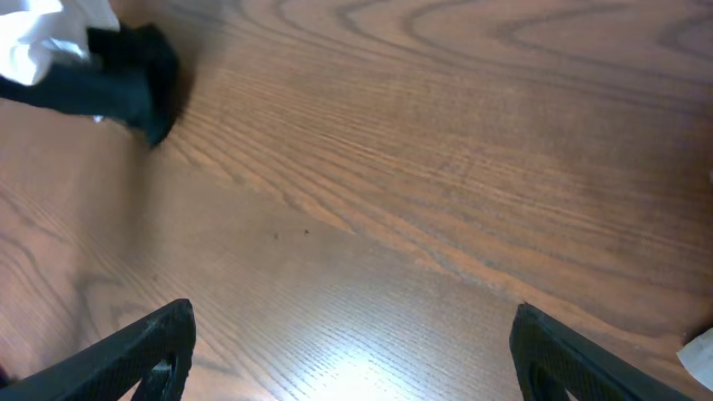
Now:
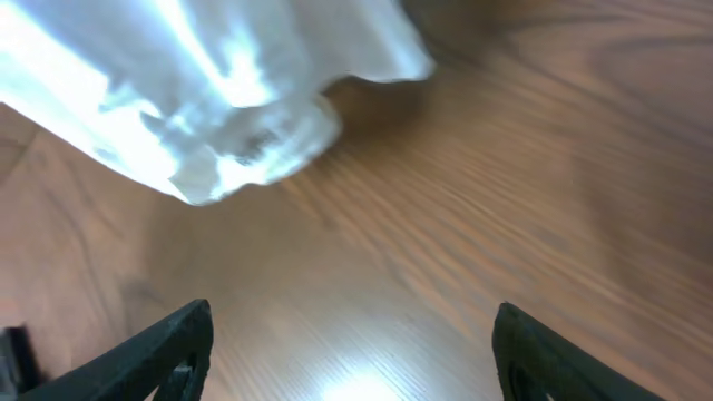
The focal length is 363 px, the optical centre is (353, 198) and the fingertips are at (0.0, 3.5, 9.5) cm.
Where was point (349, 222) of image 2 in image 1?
[253, 175]
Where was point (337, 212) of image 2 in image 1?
[243, 170]
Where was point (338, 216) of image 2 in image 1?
[243, 173]
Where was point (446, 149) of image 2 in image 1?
[300, 101]
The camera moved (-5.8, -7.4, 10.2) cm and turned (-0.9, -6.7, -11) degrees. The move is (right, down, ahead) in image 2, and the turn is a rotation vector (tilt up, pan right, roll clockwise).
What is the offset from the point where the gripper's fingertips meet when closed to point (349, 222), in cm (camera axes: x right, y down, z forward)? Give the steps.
Match in image 1: (253, 175)
Lens distortion: small
Corrected for the turn = (253, 175) rotated by (0.9, 6.7, 11) degrees = (304, 156)
Parallax in y = 156 - 222 = -66 px
Pixels from centre = 156 - 198 = -42 px
Depth = (focal length * move down - pixels from centre * move ahead) / parallax = (363 * (-7.4) - (-42) * 10.2) / (-66) = (-2686.2 - (-428.4)) / (-66) = -2257.8 / (-66) = 34.2 cm
Right of the camera = (x - centre x) * depth / focal length = (349 - 353) * 34.2 / 363 = -0.4 cm
Down from the camera = (y - centre y) * depth / focal length = (222 - 198) * 34.2 / 363 = 2.3 cm
From the fingertips = (right, down, depth) - fingertips = (-0.4, 2.3, 34.2) - (0.0, 3.5, 9.5) = (-0.4, -1.2, 24.7) cm
Between the fingers? no
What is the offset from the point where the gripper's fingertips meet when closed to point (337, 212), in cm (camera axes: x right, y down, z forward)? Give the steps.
Match in image 1: (243, 170)
Lens distortion: small
Corrected for the turn = (243, 170) rotated by (0.9, 6.7, 11) degrees = (295, 149)
Parallax in y = 149 - 212 = -63 px
Pixels from centre = 149 - 198 = -49 px
Depth = (focal length * move down - pixels from centre * move ahead) / parallax = (363 * (-7.4) - (-49) * 10.2) / (-63) = (-2686.2 - (-499.8)) / (-63) = -2186.4 / (-63) = 34.7 cm
Right of the camera = (x - centre x) * depth / focal length = (337 - 353) * 34.7 / 363 = -1.5 cm
Down from the camera = (y - centre y) * depth / focal length = (212 - 198) * 34.7 / 363 = 1.3 cm
From the fingertips = (right, down, depth) - fingertips = (-1.5, 1.3, 34.7) - (0.0, 3.5, 9.5) = (-1.5, -2.2, 25.2) cm
Between the fingers? no
